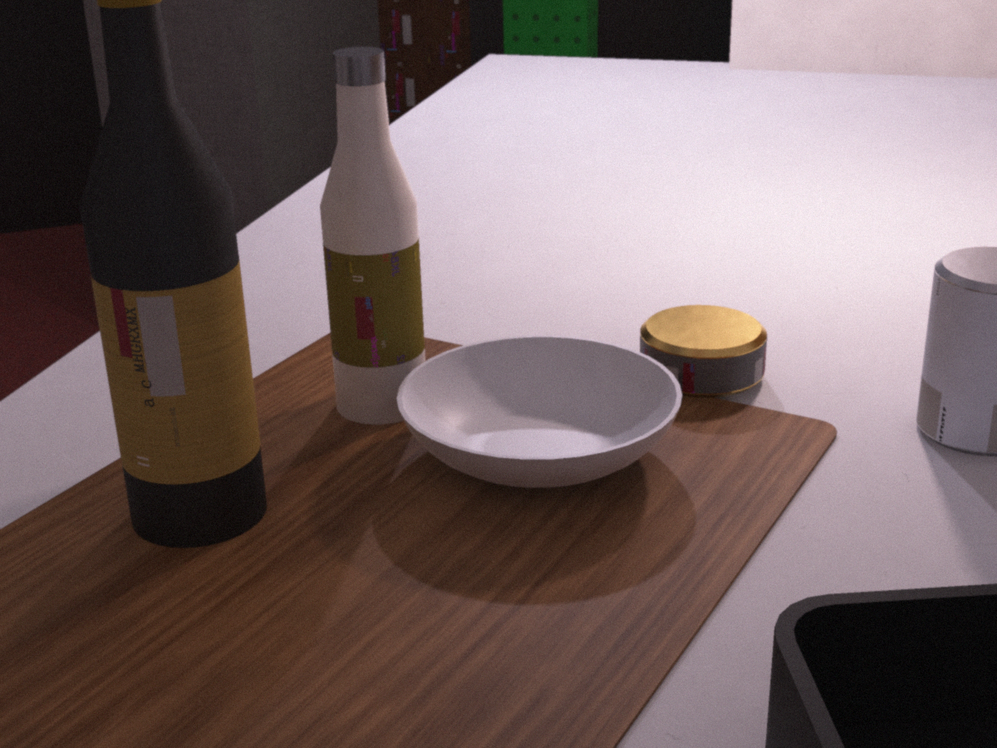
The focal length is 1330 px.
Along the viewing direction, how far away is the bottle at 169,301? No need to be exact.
666 millimeters

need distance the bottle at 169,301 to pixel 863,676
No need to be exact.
373 millimeters

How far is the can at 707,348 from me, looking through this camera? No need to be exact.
864 millimeters

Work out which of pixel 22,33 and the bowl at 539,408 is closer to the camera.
the bowl at 539,408

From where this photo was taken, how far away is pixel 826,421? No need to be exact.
842 millimeters

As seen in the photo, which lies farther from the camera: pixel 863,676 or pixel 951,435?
pixel 951,435

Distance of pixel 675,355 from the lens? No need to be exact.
868 millimeters

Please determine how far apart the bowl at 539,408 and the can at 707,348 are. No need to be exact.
116 millimeters

